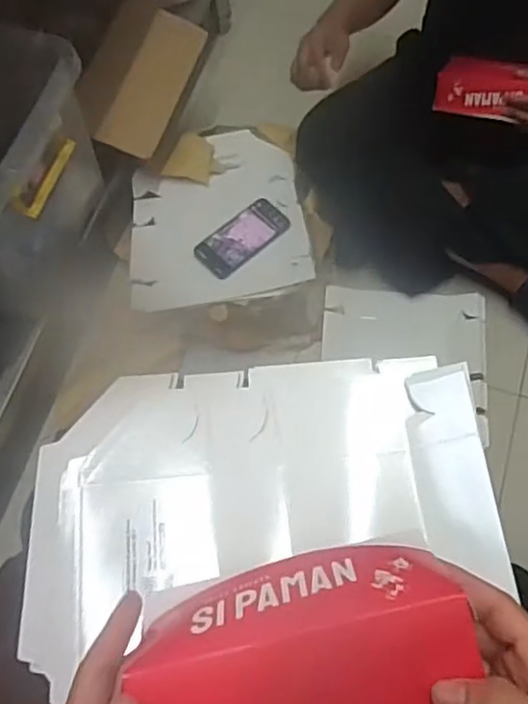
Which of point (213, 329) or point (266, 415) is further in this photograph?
point (213, 329)

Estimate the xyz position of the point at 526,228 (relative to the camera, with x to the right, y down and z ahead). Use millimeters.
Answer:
(453, -213, 1101)

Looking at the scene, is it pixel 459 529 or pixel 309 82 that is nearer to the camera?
pixel 459 529

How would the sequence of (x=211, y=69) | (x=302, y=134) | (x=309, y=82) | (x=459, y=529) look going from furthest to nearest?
(x=211, y=69), (x=302, y=134), (x=309, y=82), (x=459, y=529)

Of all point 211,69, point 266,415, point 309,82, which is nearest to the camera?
point 266,415

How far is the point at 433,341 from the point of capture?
1.17 m

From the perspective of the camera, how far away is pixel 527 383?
1135 mm

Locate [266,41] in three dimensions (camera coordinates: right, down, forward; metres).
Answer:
(0.008, -0.705, 1.481)

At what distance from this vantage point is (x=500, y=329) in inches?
45.53

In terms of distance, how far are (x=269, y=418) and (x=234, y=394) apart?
40 mm

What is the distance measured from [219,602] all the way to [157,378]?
11.01 inches

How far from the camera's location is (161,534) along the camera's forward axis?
529mm

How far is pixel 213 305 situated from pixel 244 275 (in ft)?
0.25

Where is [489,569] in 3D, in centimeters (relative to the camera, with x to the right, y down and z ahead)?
(16.8, 16.2, 47.5)

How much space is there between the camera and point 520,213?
1099 mm

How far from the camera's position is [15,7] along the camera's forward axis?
1241 millimetres

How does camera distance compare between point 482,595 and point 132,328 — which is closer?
point 482,595

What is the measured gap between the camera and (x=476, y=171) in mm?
1110

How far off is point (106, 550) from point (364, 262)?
0.83 m

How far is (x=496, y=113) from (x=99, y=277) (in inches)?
29.63

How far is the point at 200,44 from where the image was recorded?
1.21 m

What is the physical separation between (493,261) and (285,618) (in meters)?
0.95

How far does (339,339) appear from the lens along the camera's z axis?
1.18 m
